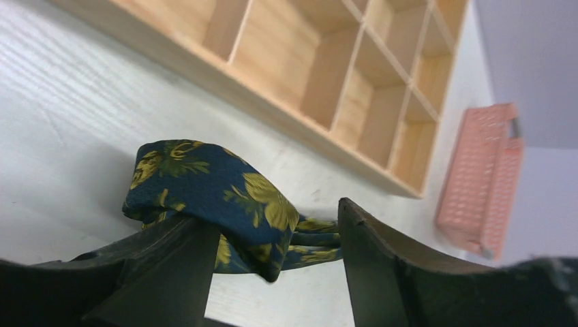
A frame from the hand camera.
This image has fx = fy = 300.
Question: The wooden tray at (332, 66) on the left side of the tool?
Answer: no

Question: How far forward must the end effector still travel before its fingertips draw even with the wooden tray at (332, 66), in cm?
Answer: 16.3 centimeters more.

